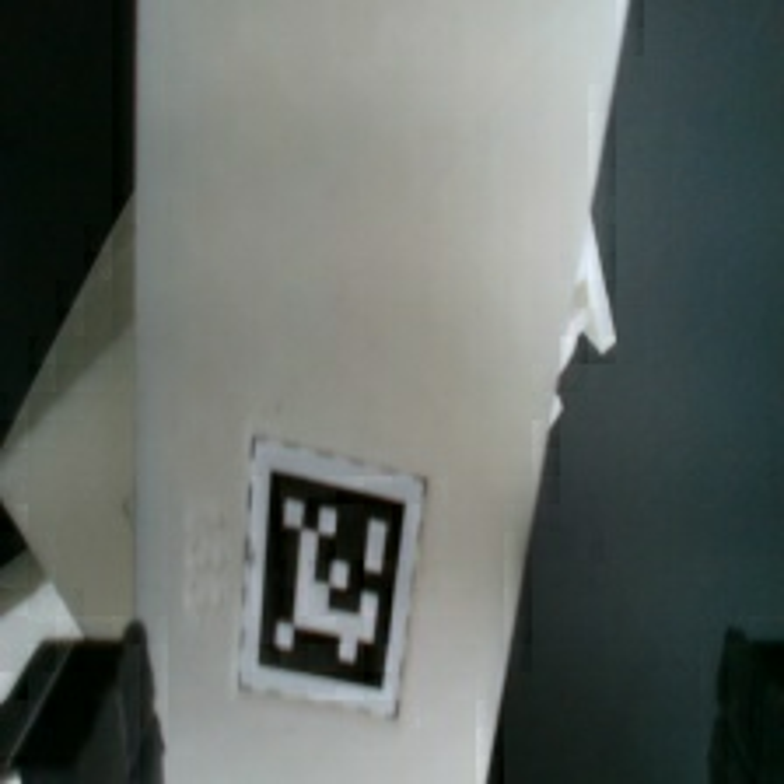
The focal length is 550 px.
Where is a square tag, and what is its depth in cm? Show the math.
Position in the image: (330, 558)
Edge pixels: (245, 568), (412, 589)
Apparent size = sqrt((412 - 245)^2 + (589 - 568)^2) = 168 px
Actual size ≈ 2.7 cm
Depth = focal length * actual size / apparent size = 550 * 2.7 / 168 = 8.8 cm
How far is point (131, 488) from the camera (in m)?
0.113
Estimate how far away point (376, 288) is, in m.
0.079
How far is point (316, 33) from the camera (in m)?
0.070
